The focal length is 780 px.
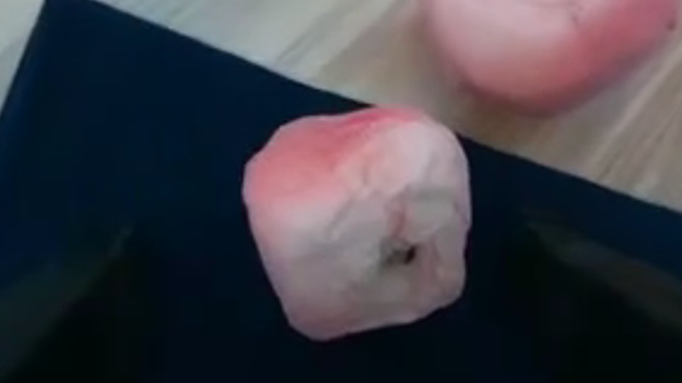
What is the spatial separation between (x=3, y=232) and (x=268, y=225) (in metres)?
0.042

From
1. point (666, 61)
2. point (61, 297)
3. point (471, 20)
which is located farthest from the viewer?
point (666, 61)

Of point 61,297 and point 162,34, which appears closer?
point 61,297

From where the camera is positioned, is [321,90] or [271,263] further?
[321,90]

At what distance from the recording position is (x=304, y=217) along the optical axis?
3.56 inches

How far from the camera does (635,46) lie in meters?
0.100

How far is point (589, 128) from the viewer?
123 mm

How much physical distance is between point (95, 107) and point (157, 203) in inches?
0.68

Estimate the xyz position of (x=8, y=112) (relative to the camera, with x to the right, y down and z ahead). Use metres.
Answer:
(-0.049, -0.012, 0.109)

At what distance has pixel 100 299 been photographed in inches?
3.48

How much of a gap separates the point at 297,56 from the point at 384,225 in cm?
3.9

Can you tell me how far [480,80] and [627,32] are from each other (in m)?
0.018

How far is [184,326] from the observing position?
0.107 metres

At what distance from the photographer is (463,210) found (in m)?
0.096

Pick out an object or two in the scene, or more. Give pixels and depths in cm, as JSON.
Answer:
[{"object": "pink peach", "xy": [360, 222], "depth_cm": 8.9}]

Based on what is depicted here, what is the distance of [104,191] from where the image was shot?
109mm

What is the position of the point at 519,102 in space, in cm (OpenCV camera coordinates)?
(2.3, -1.2, 10.5)

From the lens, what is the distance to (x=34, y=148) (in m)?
0.109
